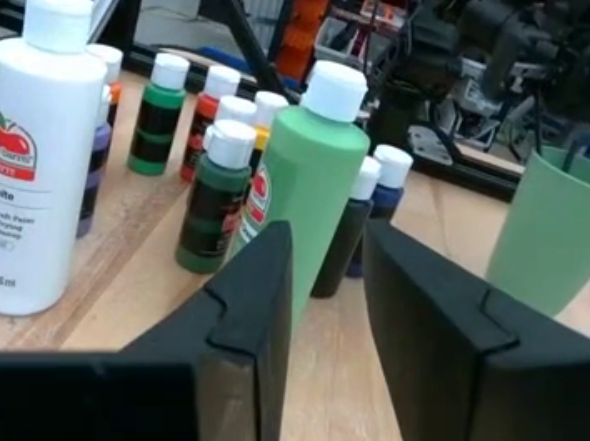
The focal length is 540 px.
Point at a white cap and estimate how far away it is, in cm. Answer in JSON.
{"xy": [57, 27], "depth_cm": 22.6}
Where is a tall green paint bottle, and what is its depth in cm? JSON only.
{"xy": [315, 147], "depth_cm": 24.8}
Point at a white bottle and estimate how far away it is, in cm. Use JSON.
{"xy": [45, 77], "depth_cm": 22.4}
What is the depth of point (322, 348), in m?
0.323
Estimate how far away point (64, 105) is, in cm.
23.2
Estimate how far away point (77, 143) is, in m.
0.246
